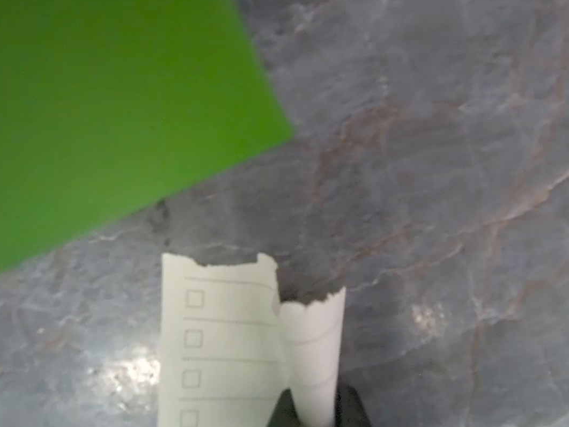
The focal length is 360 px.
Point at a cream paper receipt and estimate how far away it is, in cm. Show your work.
Pixel: (245, 346)
Endpoints: (158, 394), (334, 399)
Size in the image = √((334 − 158)² + (399 − 394)²) = 176 px
Physical size ≈ 4.6 cm
Depth = focal length × physical size ÷ size in the image = 360 × 4.6 ÷ 176 = 9.4 cm
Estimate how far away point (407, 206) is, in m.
0.087
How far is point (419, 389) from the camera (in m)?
0.096
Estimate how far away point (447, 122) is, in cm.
8.4
